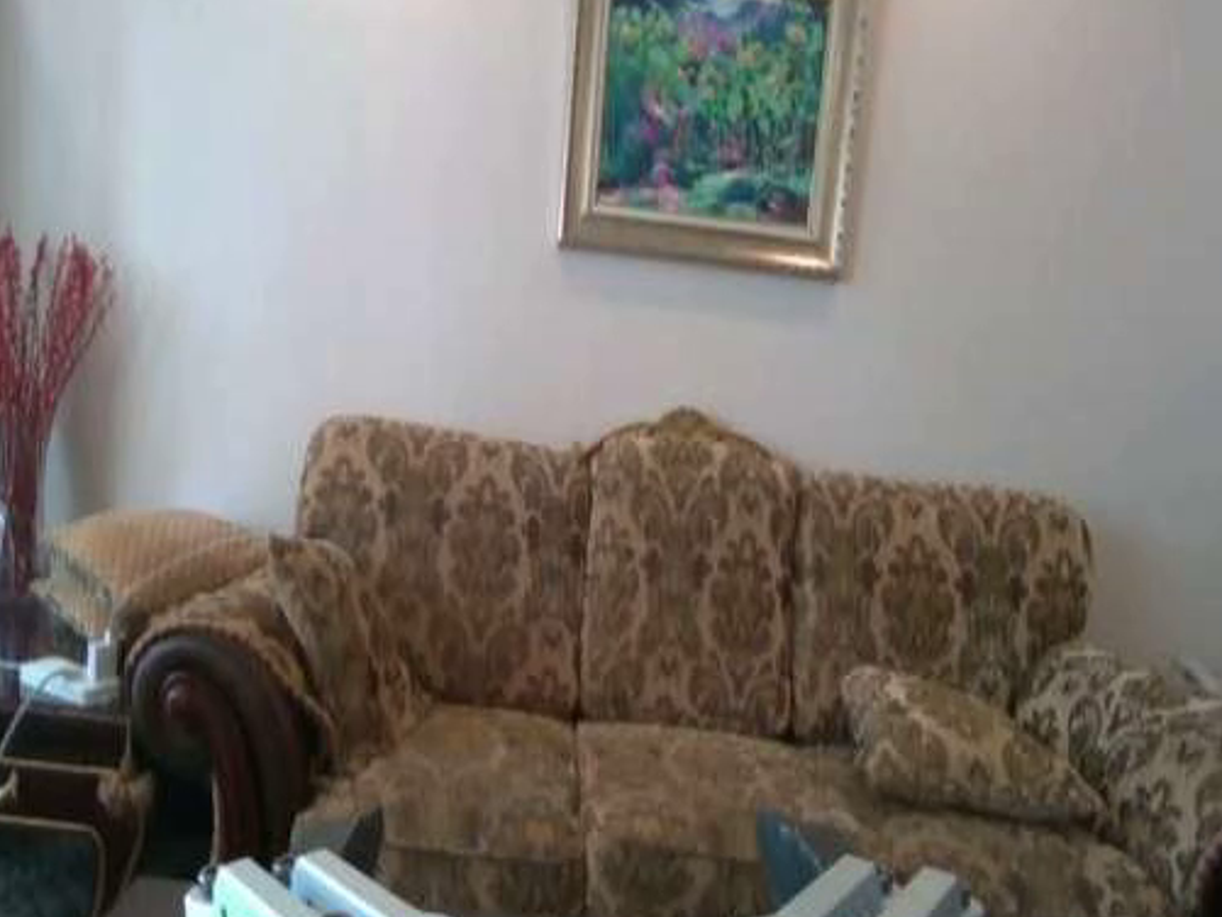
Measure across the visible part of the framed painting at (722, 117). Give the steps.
Real span: about 79.0 cm
Edge pixels: (569, 109), (859, 126)
Apparent span = sqrt((859 - 569)^2 + (126 - 109)^2) = 290 px
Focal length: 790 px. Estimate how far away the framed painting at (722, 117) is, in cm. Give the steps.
Distance from the camera = focal length * real span / apparent span = 790 * 79.0 / 290 = 215.2 cm
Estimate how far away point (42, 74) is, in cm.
218.4
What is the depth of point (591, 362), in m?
2.235
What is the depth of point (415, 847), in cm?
138.2
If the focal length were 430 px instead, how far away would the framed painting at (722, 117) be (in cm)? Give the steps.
Distance from the camera = focal length * real span / apparent span = 430 * 79.0 / 290 = 117.1 cm
